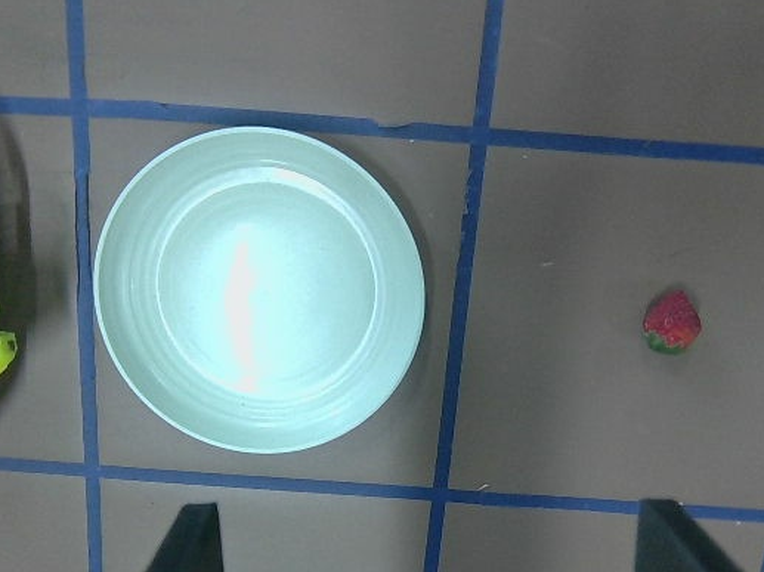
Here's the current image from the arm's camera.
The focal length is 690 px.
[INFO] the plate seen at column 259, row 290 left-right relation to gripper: left
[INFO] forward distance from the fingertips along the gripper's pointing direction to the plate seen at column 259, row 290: 28cm
